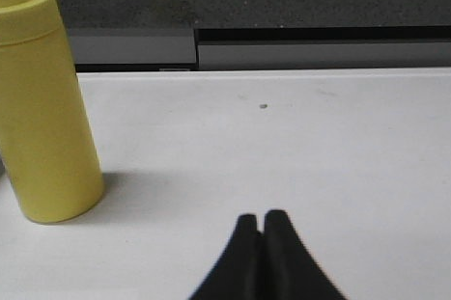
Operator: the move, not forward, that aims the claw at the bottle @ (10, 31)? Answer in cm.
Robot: 15.0 to the left, 2.1 up
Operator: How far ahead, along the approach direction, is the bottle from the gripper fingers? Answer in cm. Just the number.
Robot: 18.0
